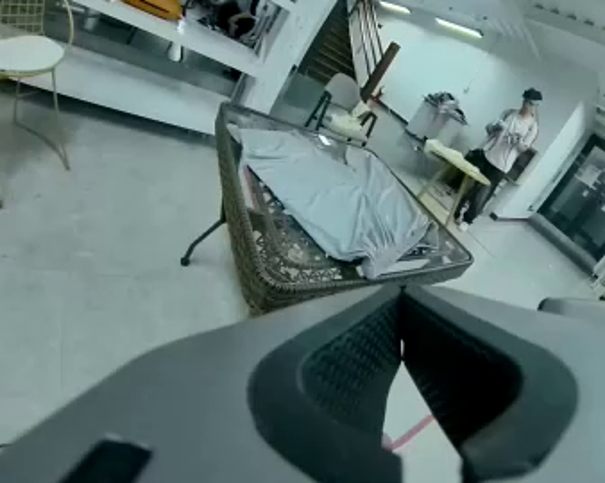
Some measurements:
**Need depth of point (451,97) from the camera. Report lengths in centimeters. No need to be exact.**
It's 351cm away.

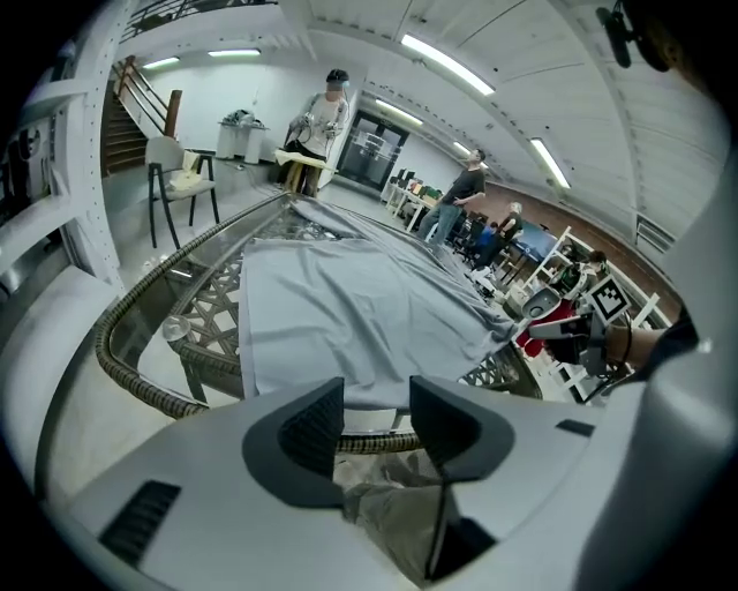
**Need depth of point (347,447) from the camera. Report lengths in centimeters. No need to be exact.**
It's 10cm away.

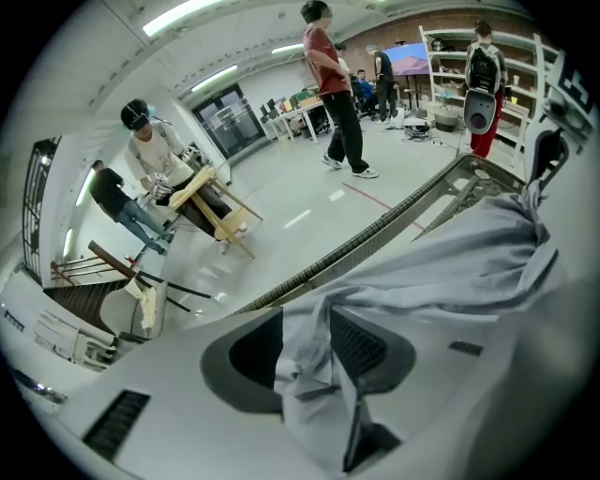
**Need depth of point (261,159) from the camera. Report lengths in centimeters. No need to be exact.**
It's 323cm away.

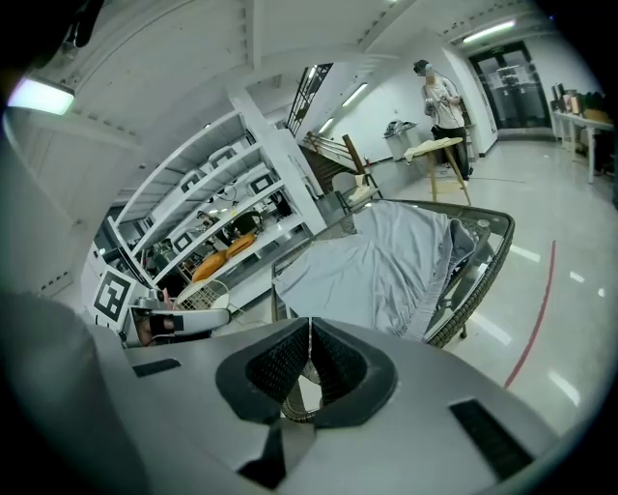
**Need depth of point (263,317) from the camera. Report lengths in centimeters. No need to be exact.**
It's 140cm away.

